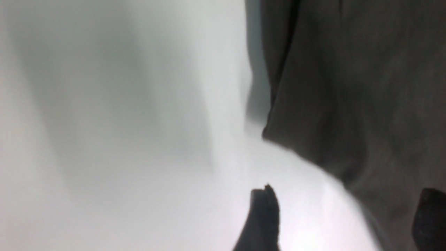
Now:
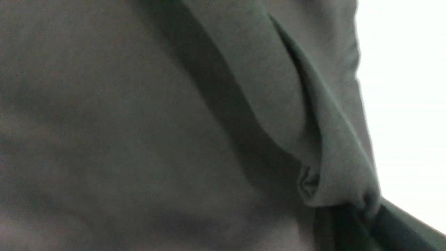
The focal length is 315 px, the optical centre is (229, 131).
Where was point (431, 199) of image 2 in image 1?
out of view
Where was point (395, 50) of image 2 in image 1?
out of view
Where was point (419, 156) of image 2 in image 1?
out of view
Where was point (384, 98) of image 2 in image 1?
out of view
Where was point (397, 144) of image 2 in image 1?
out of view
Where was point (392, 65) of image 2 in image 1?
out of view
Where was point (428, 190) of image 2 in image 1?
out of view
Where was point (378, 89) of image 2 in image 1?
out of view
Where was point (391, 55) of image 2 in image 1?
out of view
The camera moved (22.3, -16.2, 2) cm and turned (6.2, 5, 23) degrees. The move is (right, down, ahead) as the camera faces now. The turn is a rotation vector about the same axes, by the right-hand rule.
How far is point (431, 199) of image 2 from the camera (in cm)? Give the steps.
Same point in image 1: out of view, so can't triangulate
Depth by eye ≈ 29.0 cm
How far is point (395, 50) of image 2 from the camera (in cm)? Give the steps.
Same point in image 1: out of view, so can't triangulate
Depth by eye ≈ 26.4 cm
